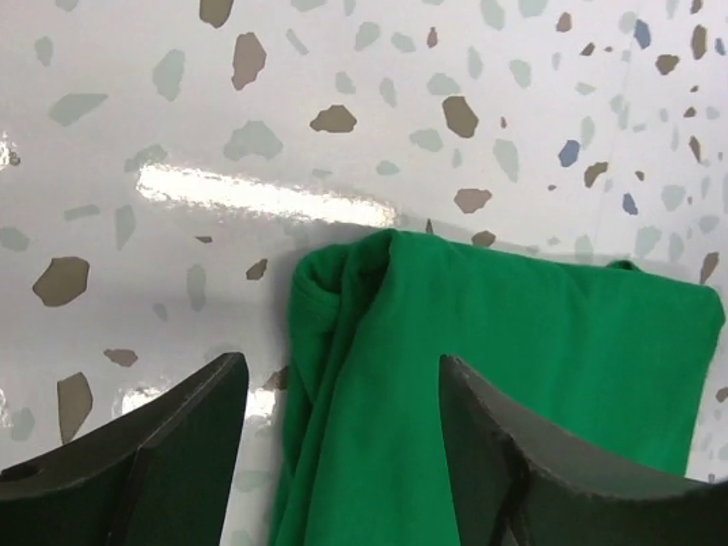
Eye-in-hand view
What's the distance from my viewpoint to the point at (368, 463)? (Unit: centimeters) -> 21.2
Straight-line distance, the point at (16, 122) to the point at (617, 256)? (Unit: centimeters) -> 28.9
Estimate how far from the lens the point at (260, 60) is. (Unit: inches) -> 7.7
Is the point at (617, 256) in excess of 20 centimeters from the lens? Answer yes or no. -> yes
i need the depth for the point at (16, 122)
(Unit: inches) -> 6.6
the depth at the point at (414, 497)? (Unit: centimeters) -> 22.9
